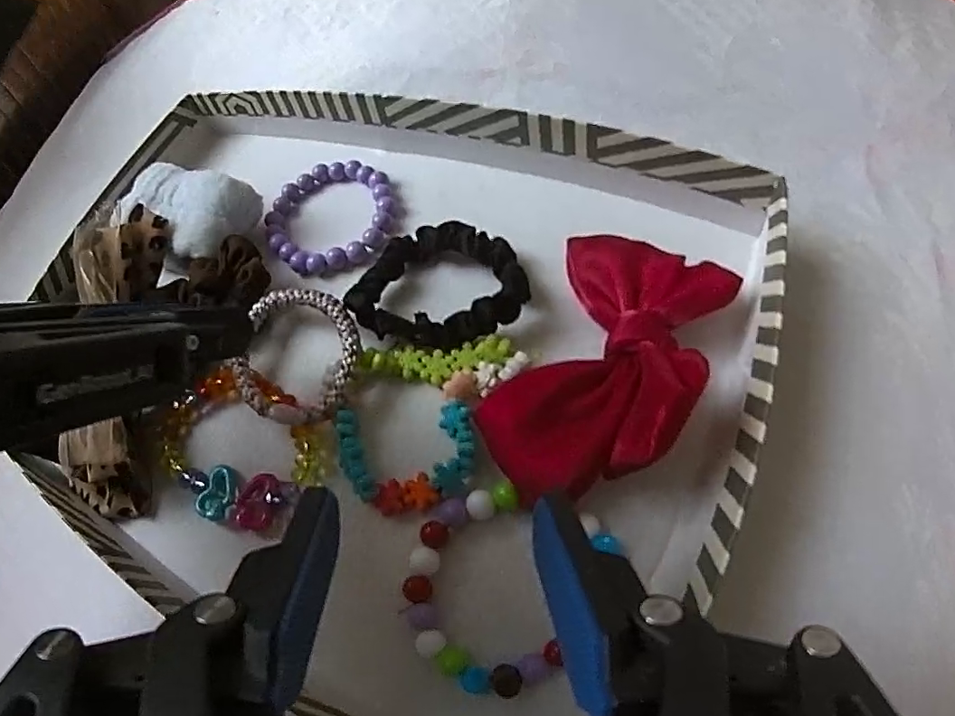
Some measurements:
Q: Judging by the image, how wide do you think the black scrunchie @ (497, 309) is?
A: 0.065 metres
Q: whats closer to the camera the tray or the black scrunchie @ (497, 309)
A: the black scrunchie
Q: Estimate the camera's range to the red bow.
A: 0.162 metres
